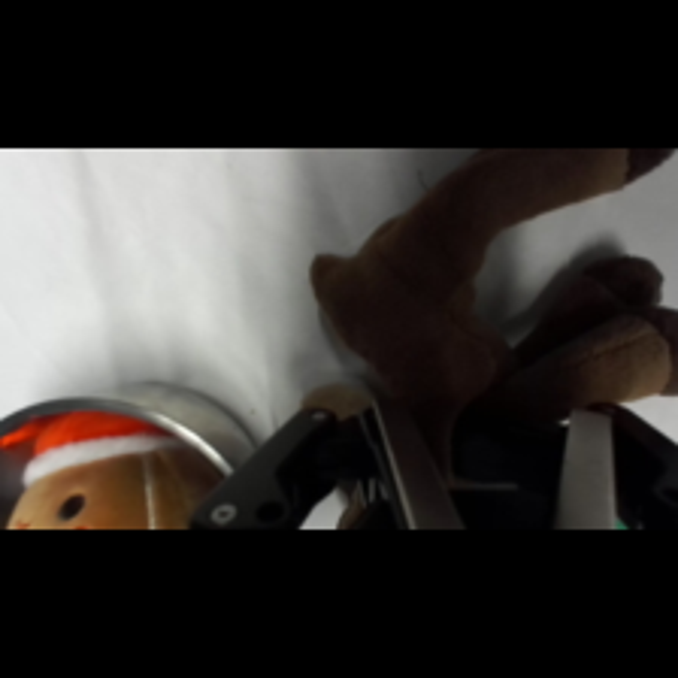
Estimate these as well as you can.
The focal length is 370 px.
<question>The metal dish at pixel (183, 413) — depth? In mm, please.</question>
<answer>~158 millimeters</answer>
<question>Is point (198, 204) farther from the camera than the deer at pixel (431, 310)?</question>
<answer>Yes</answer>
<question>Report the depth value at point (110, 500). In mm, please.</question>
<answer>~130 millimeters</answer>
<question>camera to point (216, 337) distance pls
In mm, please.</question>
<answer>~179 millimeters</answer>
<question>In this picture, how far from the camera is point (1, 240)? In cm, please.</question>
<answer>~17.3 centimeters</answer>
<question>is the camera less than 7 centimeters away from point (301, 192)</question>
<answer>No</answer>
